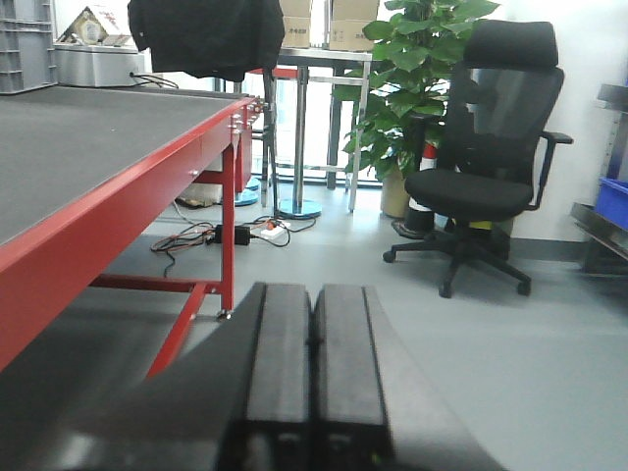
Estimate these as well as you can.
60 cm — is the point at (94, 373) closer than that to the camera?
no
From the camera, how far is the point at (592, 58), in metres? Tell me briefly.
From where the picture was taken, the point at (592, 58) is about 2.159 m away.
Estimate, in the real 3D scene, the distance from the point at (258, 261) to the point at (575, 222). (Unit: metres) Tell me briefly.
Straight-line distance, the point at (258, 261) to the point at (575, 222): 1.478 m.
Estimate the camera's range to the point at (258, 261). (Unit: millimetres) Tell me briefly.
The estimated depth of the point at (258, 261) from the camera is 2290 mm.
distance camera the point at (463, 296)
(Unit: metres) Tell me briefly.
From the lens, the point at (463, 296) is about 2.055 m away.
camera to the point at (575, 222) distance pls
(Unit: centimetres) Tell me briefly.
The estimated depth of the point at (575, 222) from the camera is 222.7 cm.
